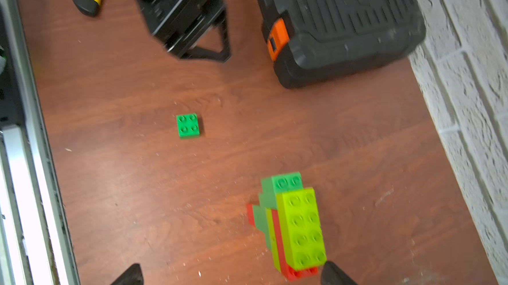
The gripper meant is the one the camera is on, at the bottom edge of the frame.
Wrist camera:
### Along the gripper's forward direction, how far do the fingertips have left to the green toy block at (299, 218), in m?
Approximately 0.075 metres.

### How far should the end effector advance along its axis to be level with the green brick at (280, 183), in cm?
Approximately 10.5 centimetres.

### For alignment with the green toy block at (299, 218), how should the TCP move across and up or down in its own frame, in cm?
Right: 5.9 centimetres, down: 3.2 centimetres.

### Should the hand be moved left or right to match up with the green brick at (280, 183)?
Right.

